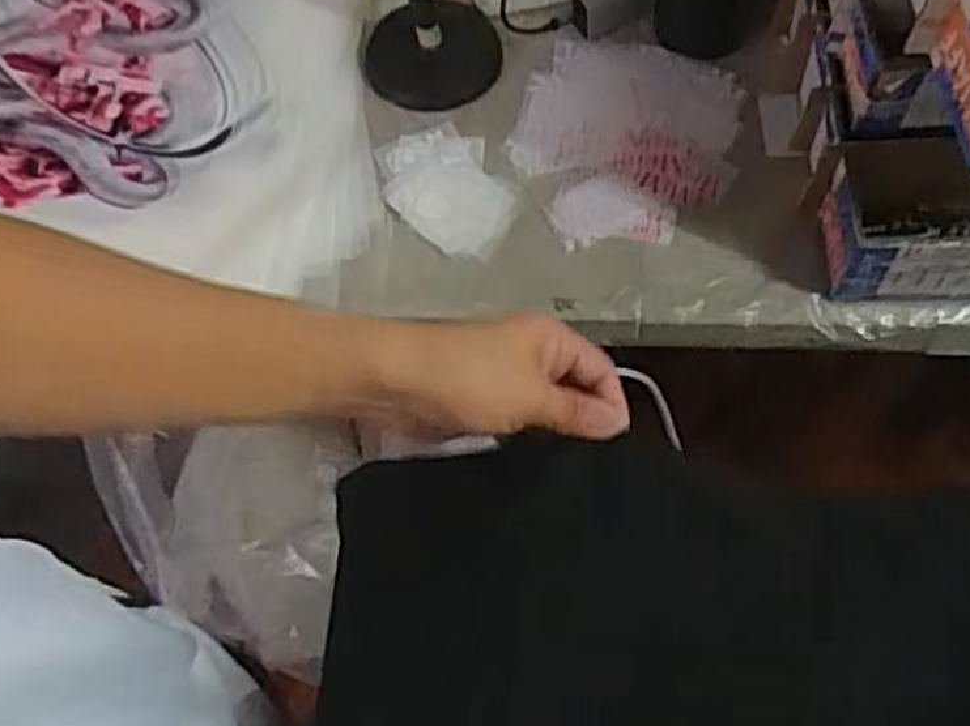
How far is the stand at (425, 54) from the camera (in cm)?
76.1
